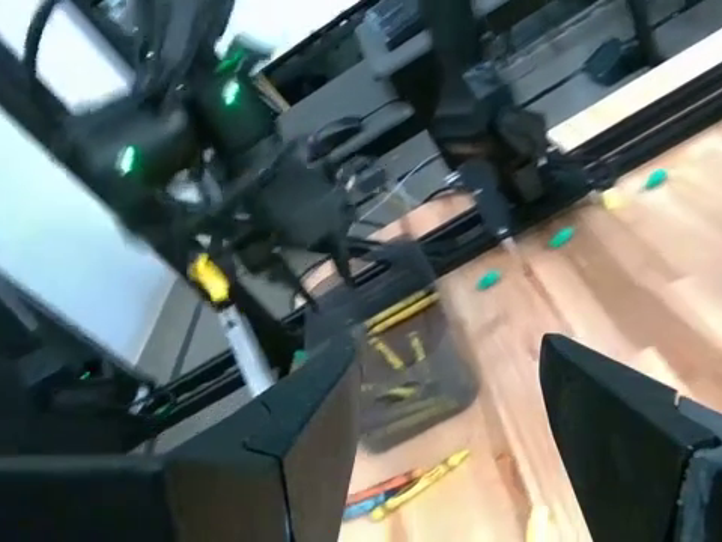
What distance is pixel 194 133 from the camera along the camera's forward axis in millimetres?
368

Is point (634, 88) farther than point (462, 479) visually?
Yes

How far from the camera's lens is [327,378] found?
8.1 centimetres

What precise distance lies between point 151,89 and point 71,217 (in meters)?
3.080

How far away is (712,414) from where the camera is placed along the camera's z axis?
64 millimetres

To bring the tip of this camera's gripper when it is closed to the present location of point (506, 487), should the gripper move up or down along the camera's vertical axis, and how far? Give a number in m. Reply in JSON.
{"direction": "down", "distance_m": 0.141}

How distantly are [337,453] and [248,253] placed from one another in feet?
1.121

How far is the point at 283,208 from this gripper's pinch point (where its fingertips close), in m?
0.289

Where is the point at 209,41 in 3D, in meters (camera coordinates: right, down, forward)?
(-0.104, -0.159, 0.348)

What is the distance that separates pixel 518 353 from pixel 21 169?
124.19 inches

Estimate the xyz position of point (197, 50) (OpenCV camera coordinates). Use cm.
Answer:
(-11.1, -15.1, 34.5)

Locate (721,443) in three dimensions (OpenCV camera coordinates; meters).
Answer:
(0.045, 0.022, 0.056)

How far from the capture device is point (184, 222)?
526 mm

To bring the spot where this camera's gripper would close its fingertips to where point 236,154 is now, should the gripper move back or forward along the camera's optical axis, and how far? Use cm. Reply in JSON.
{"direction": "forward", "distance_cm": 26.8}

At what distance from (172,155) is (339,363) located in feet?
1.034

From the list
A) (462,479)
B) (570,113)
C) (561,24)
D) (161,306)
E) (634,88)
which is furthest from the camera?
(161,306)

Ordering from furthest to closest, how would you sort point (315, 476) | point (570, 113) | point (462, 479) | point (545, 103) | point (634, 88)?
point (545, 103) → point (570, 113) → point (634, 88) → point (462, 479) → point (315, 476)

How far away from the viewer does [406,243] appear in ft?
1.758

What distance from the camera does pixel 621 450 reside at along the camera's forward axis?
0.227 ft

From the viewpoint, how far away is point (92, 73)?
10.664ft

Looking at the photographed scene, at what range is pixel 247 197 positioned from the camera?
0.387m

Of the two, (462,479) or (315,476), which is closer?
(315,476)

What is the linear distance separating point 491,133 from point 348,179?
16.3 centimetres

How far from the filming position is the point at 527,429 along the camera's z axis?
371mm

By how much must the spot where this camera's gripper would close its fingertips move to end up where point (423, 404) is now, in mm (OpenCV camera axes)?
(35, 102, 330)

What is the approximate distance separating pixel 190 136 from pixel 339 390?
32.7 centimetres

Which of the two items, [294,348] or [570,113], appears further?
[570,113]
